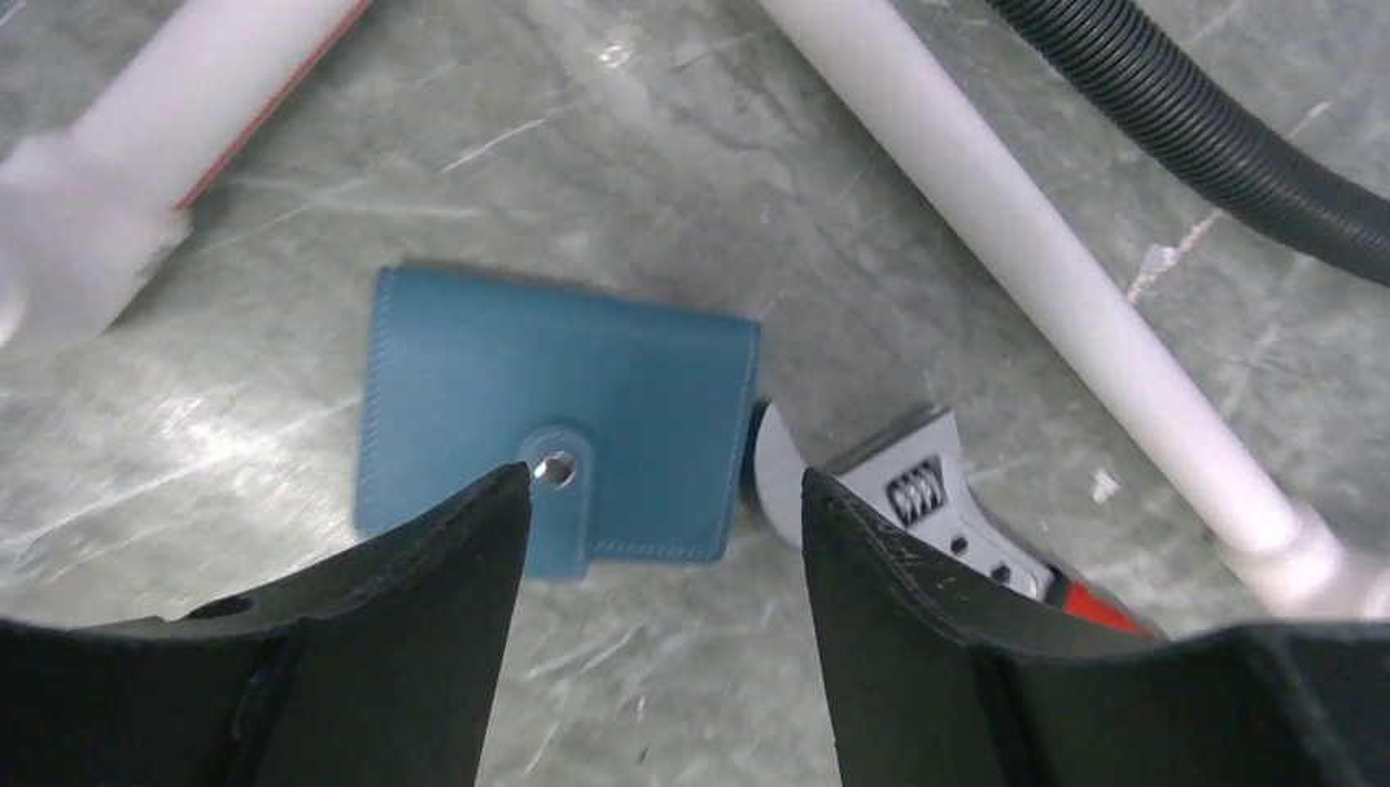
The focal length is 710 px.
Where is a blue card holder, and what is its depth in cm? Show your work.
Pixel: (559, 386)
Edge pixels: (365, 400), (740, 460)
Span in pixels = sqrt((740 - 365)^2 + (460 - 400)^2) = 380 px
Real span: about 10.3 cm
Depth = focal length * real span / span in pixels = 710 * 10.3 / 380 = 19.2 cm
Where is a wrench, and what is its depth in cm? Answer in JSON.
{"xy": [918, 492], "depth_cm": 22.7}
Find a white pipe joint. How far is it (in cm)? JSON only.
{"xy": [66, 228], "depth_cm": 15.0}
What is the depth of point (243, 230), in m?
0.187
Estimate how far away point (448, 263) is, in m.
0.199
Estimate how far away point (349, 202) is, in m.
0.191
